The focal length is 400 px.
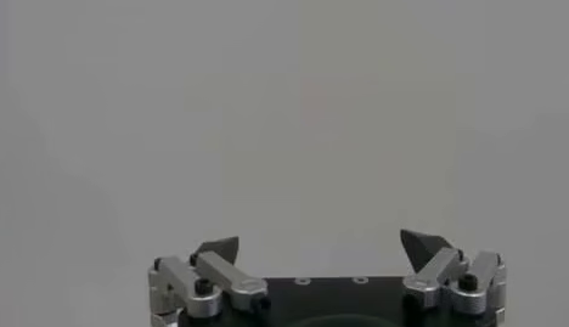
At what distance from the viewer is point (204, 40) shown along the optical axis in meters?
0.420

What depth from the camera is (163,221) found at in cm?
44.9

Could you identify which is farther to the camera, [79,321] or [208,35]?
[79,321]

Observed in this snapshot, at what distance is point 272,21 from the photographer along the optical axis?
41.7cm

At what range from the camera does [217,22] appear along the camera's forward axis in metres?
0.418

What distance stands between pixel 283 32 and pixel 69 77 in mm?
231

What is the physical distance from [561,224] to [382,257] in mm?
212

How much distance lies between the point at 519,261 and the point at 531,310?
63 mm

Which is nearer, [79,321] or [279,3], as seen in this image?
[279,3]

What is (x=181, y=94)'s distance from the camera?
428mm

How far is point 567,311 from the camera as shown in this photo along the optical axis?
46.0cm

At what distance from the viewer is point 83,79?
428 millimetres

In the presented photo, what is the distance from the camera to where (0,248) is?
1.485ft

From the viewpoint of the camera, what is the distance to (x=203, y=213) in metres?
0.448

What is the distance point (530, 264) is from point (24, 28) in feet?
2.017

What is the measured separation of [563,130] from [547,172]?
0.049 metres

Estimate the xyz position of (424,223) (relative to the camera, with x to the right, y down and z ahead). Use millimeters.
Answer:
(158, 66, 444)

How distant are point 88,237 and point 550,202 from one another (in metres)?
0.521

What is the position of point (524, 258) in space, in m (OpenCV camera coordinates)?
(0.279, 0.110, 0.453)

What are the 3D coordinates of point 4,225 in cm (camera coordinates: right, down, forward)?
(-30.4, 6.7, 44.9)
